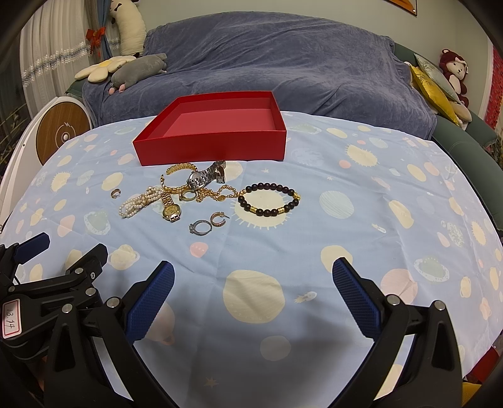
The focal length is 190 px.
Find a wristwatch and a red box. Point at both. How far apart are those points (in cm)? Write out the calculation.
Wristwatch: pixel (198, 179), depth ≈ 24.3 cm
Red box: pixel (220, 125), depth ≈ 38.1 cm
Offset across the image ≈ 13.3 cm
Depth offset = 38.1 − 24.3 = 13.8 cm
Total distance = √(offset across the image² + depth offset²) = √(13.3² + 13.8²) = 19.2 cm
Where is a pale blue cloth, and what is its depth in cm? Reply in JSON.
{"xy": [210, 357], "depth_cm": 11.4}
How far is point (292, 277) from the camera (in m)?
0.163
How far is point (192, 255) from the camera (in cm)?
18.0
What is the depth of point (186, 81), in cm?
82.5
